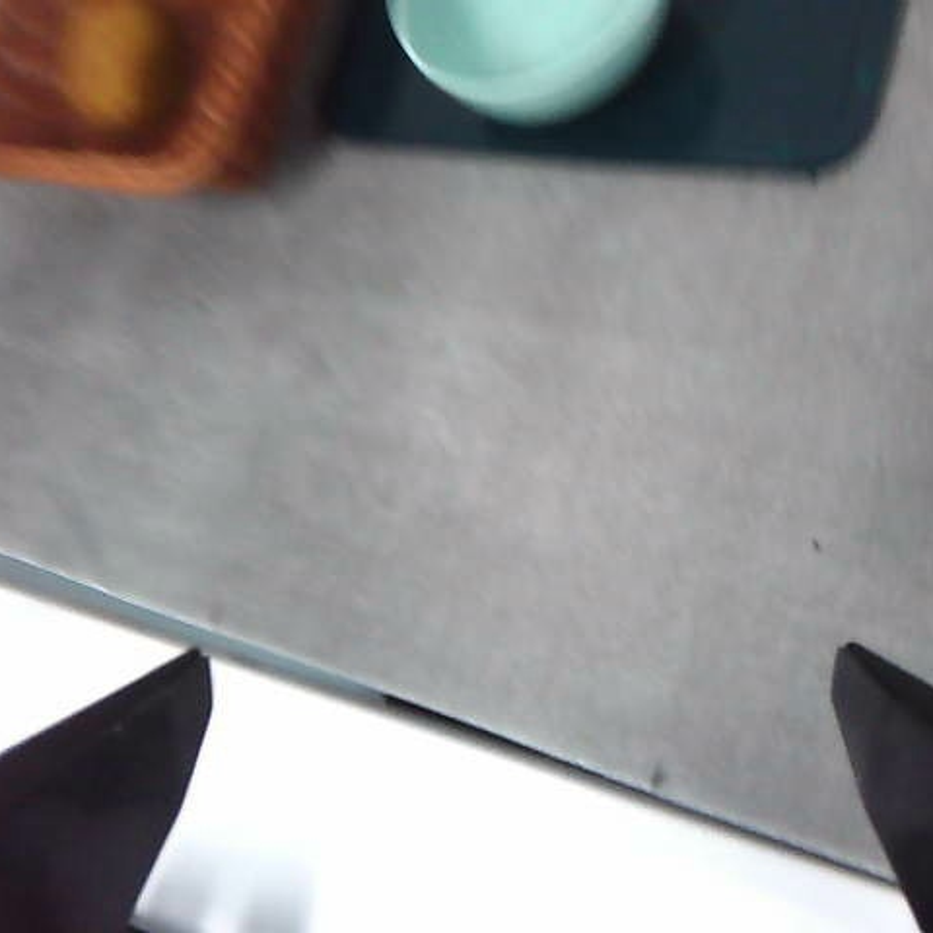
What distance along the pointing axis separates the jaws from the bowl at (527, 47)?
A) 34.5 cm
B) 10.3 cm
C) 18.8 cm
A) 34.5 cm
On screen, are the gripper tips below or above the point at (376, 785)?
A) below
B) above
B) above
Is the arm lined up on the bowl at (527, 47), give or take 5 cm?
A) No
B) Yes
A) No
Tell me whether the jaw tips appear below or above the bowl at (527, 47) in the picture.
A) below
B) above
A) below
